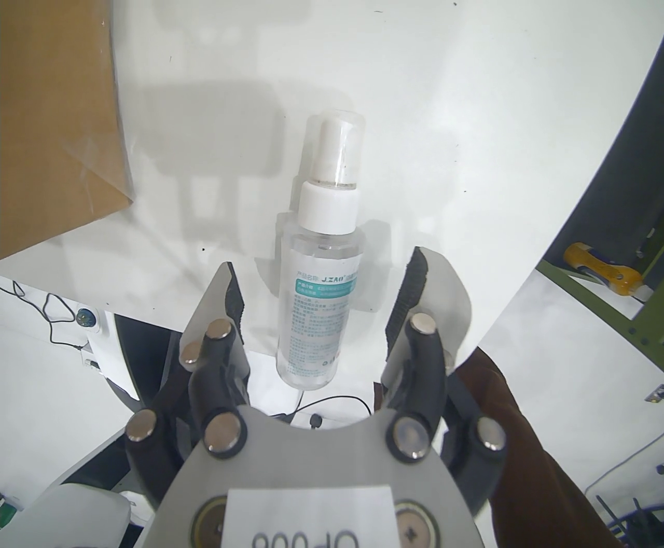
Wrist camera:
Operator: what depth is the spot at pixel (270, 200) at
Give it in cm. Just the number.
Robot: 13.5
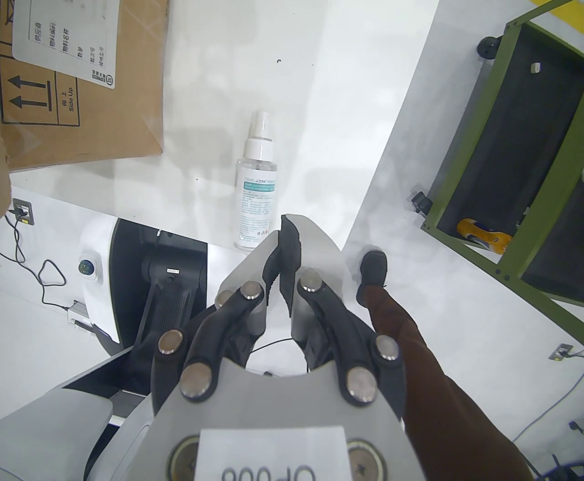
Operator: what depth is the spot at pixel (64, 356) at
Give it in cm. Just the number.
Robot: 134.6
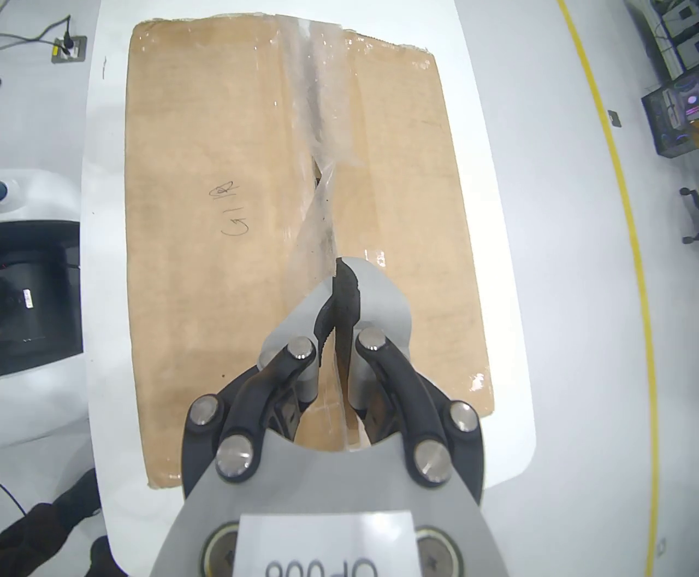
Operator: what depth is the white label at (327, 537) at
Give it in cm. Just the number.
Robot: 4.7
